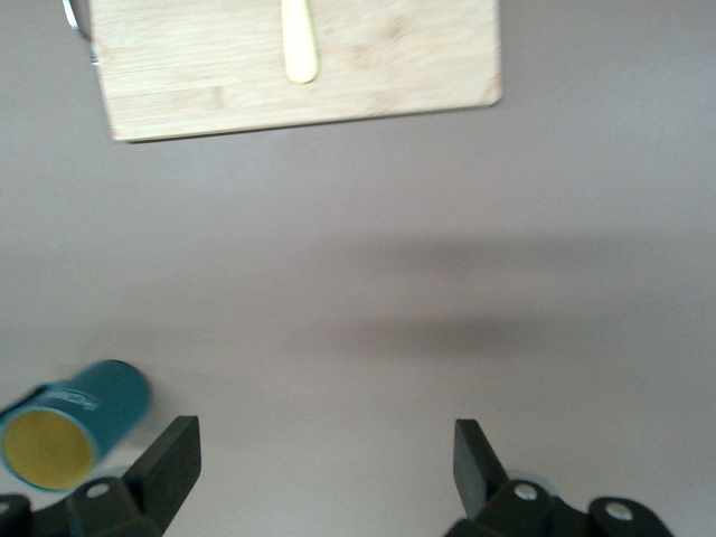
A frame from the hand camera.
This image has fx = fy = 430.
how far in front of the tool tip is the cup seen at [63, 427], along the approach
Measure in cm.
18.5cm

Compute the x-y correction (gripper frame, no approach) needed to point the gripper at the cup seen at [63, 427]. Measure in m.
left: 0.234m; down: 0.093m

